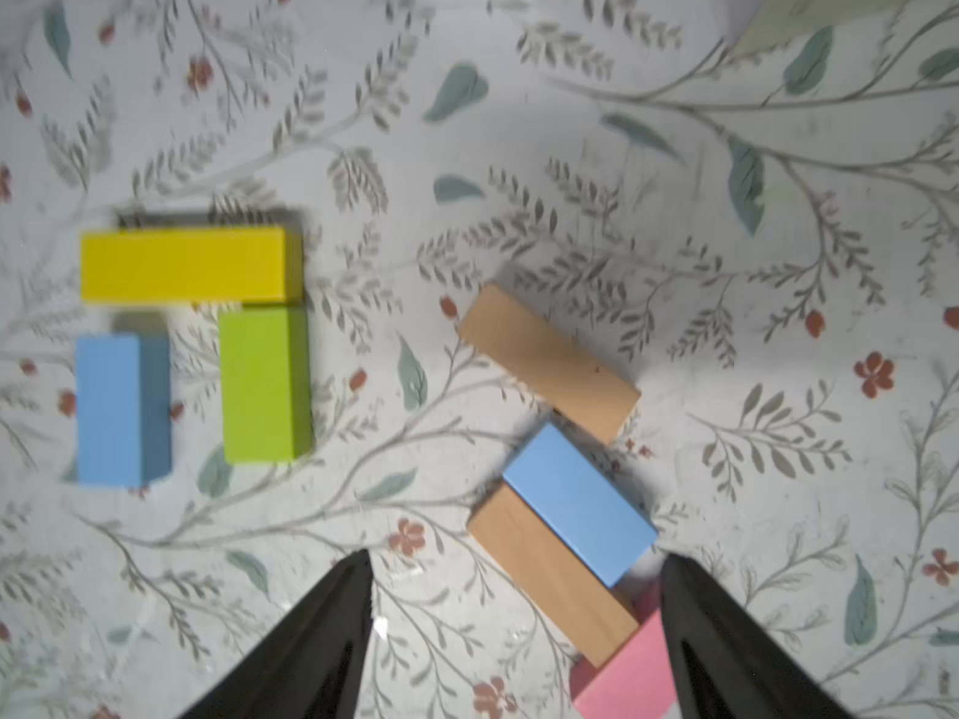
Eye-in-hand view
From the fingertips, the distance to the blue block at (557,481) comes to 7 centimetres.
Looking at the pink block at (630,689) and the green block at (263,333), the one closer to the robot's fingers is the pink block.
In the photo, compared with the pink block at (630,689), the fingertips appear higher.
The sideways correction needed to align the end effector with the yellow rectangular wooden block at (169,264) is 15 centimetres left.
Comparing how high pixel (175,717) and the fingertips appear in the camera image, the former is lower.
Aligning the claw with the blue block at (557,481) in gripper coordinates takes 1 centimetre right and 3 centimetres down.
